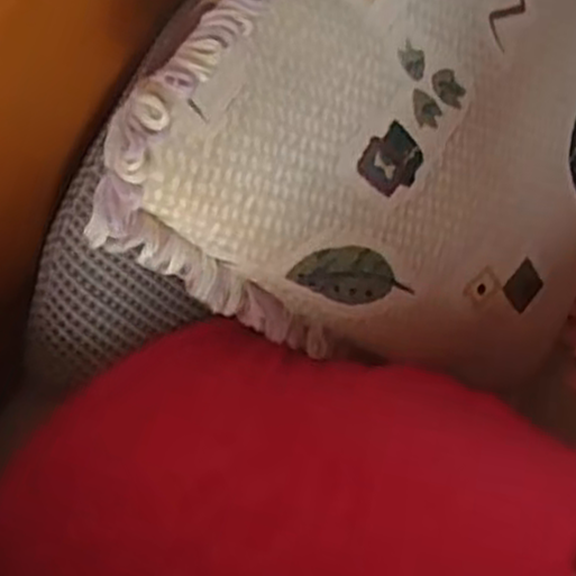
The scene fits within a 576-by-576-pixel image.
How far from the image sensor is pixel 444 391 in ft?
2.142

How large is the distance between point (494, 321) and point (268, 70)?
306 millimetres

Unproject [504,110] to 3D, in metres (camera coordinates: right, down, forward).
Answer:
(0.160, -0.130, 0.609)

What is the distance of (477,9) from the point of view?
56.9 cm

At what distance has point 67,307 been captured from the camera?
0.588 meters

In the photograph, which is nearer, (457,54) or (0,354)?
(457,54)

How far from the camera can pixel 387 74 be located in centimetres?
53.5

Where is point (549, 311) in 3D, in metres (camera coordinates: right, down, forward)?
(0.224, 0.021, 0.721)

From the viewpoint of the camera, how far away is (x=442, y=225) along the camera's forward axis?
58.8 cm

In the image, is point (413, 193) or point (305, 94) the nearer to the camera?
point (305, 94)

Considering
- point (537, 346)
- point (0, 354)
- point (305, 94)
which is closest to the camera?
point (305, 94)

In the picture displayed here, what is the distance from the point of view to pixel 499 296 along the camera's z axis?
664 mm

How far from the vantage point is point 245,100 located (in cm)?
46.4

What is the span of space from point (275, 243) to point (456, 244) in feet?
0.496

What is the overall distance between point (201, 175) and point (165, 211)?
0.095 feet

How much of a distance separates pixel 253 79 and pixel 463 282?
0.820 ft

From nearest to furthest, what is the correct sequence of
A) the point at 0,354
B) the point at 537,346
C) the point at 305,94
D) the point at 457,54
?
the point at 305,94 → the point at 457,54 → the point at 0,354 → the point at 537,346

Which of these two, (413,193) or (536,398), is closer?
(413,193)

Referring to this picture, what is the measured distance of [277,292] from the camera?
56.5cm

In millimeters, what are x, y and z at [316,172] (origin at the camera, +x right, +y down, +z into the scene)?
(17, -70, 515)

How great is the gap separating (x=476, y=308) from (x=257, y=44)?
0.951 feet

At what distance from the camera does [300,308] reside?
1.911ft

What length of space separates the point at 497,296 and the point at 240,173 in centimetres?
27.7
